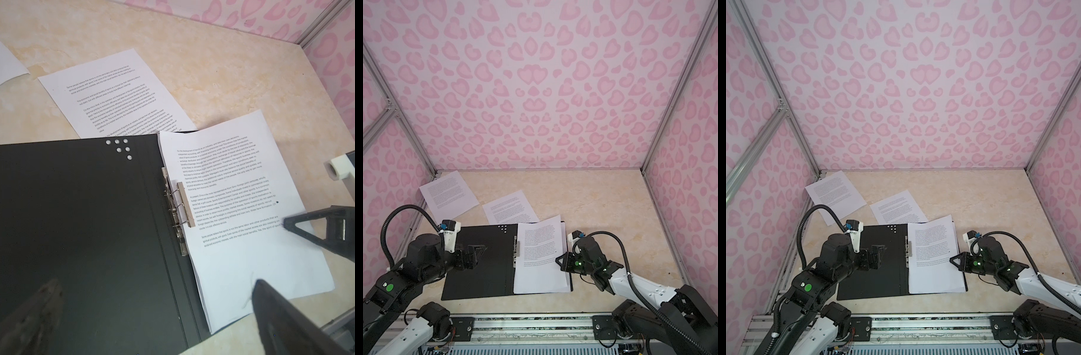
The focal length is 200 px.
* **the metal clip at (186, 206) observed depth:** 308 millimetres.
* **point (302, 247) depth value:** 385 millimetres.
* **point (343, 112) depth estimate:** 731 millimetres.
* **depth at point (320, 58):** 768 millimetres.
